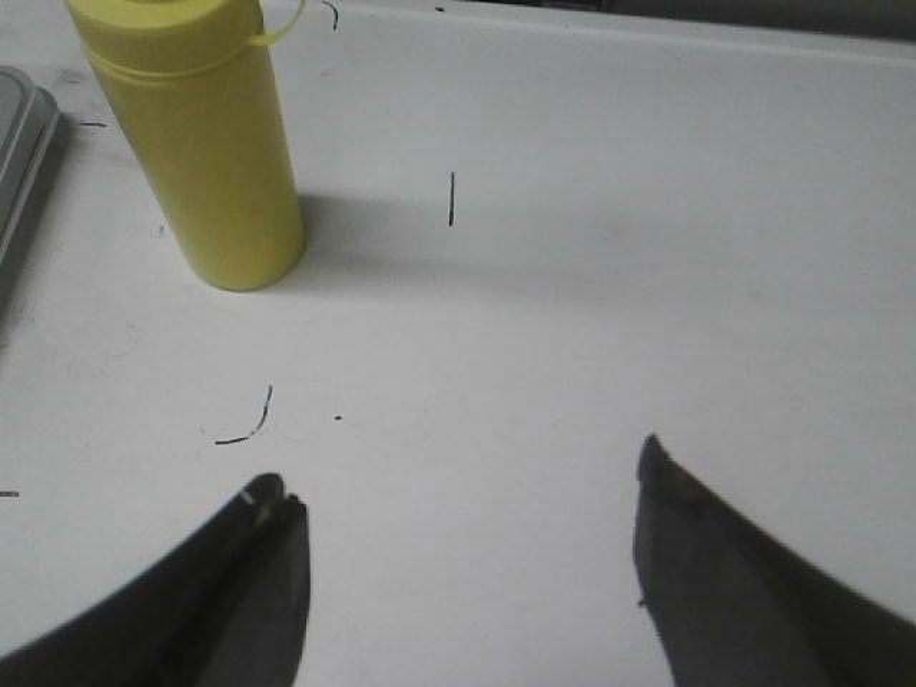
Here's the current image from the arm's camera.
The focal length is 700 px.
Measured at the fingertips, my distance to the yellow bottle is 0.193 metres.
